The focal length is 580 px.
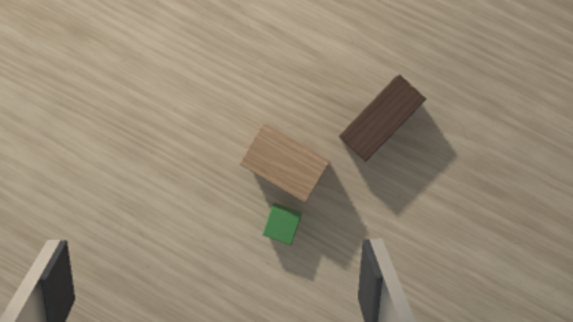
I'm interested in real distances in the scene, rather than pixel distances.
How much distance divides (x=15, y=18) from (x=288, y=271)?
0.913 ft

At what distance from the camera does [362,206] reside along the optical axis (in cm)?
41.8

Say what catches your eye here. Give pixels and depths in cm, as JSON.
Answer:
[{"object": "block", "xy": [284, 162], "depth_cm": 38.2}]

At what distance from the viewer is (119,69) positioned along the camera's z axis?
16.68 inches

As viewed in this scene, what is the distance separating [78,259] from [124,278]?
3.8 cm

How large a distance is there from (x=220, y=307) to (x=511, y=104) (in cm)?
25.3

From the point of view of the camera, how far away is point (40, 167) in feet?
1.423

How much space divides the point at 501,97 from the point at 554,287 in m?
0.136

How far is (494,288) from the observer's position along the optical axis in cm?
41.6

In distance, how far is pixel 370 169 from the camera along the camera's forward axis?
416 millimetres

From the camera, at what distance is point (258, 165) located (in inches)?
15.10

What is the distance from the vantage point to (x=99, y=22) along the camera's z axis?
42.2cm

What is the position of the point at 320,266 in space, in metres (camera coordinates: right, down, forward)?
(0.024, 0.076, 0.424)

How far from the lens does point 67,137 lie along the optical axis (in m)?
0.430

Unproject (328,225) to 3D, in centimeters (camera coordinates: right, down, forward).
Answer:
(3.0, 4.6, 42.1)
